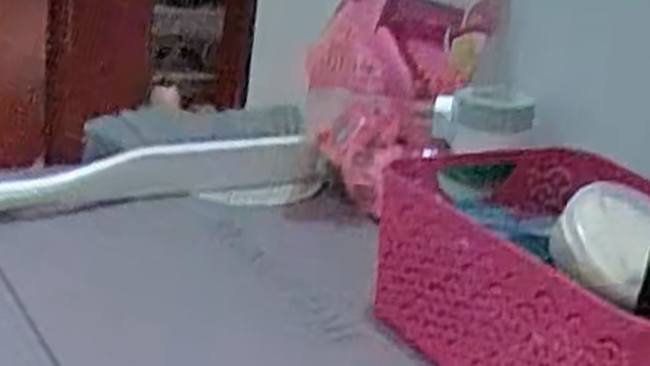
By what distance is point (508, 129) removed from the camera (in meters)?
0.66

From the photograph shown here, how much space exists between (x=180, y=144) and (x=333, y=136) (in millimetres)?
128

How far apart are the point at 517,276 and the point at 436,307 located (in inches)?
3.26

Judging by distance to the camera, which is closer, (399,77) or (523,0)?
(523,0)

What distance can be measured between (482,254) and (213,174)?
1.003ft

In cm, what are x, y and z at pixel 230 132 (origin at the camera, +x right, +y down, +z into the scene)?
(-7.4, -4.0, 75.7)

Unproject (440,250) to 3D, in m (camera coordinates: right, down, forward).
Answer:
(0.066, 0.039, 0.546)

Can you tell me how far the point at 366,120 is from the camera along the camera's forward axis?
772mm

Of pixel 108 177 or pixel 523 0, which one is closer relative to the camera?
pixel 523 0

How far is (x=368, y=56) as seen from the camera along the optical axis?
72.1 cm

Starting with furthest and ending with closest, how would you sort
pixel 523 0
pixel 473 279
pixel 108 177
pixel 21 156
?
pixel 21 156, pixel 108 177, pixel 523 0, pixel 473 279

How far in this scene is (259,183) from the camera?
30.25 inches

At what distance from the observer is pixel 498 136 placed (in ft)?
2.15

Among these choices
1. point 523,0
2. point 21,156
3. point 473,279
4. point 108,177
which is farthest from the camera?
point 21,156

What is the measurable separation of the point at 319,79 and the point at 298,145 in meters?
0.06

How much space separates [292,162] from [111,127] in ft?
0.48

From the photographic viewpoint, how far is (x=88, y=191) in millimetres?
701

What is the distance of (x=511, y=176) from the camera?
658mm

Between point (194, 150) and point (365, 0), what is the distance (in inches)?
6.85

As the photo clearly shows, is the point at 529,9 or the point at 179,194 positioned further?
the point at 179,194

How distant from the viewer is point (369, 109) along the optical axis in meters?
0.77

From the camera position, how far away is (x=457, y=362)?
52.9 centimetres

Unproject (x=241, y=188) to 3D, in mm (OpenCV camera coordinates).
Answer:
(-66, 4, 761)
